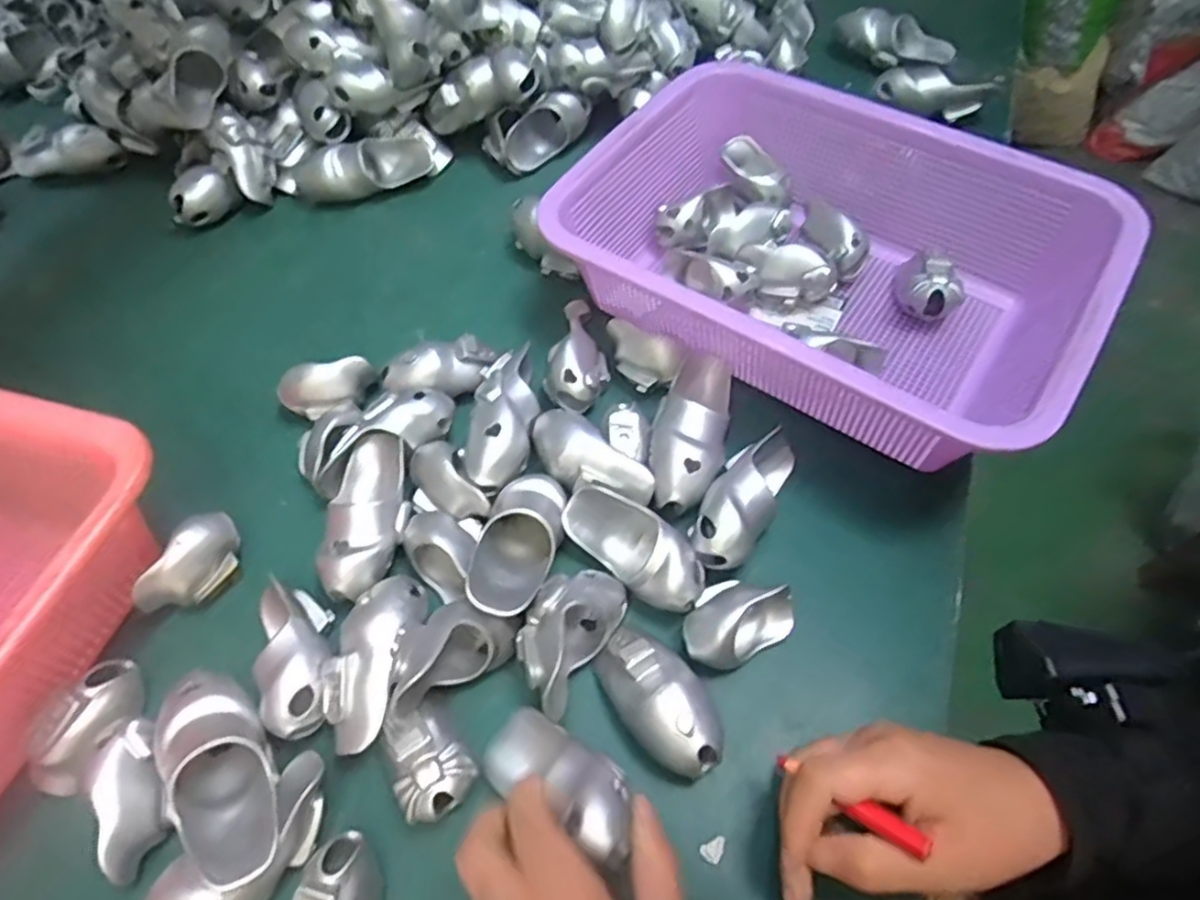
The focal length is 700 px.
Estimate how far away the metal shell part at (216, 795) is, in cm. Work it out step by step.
Endpoints: (190, 672), (249, 882)
Real size ≈ 9.5 cm
Size in pixels = √((249 - 190)² + (882 - 672)²) = 218 px
Depth = focal length · real size / size in pixels = 700 · 9.5 / 218 = 30.5 cm
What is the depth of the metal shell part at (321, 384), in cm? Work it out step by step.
Endpoints: (280, 403), (374, 366)
Real size ≈ 6.2 cm
Size in pixels = √((374 - 280)² + (403 - 366)²) = 101 px
Depth = focal length · real size / size in pixels = 700 · 6.2 / 101 = 43.0 cm
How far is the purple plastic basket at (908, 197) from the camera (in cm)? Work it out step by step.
Endpoints: (586, 153), (1078, 397)
Real size ≈ 34.8 cm
Size in pixels = √((1078 - 586)² + (397 - 153)²) = 549 px
Depth = focal length · real size / size in pixels = 700 · 34.8 / 549 = 44.4 cm
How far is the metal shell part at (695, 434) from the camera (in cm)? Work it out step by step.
Endpoints: (697, 352), (677, 516)
Real size ≈ 9.4 cm
Size in pixels = √((697 - 677)² + (516 - 352)²) = 165 px
Depth = focal length · real size / size in pixels = 700 · 9.4 / 165 = 39.9 cm
